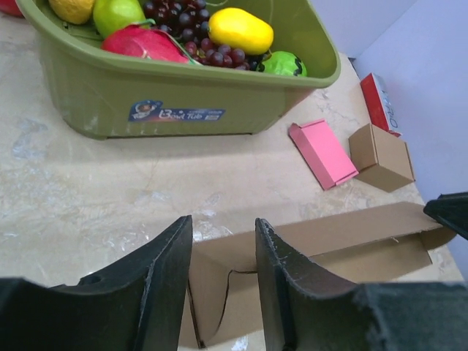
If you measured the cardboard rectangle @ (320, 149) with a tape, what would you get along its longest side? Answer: 127 mm.
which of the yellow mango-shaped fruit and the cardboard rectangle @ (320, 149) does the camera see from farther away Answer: The cardboard rectangle.
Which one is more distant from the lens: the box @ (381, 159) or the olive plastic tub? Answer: The box.
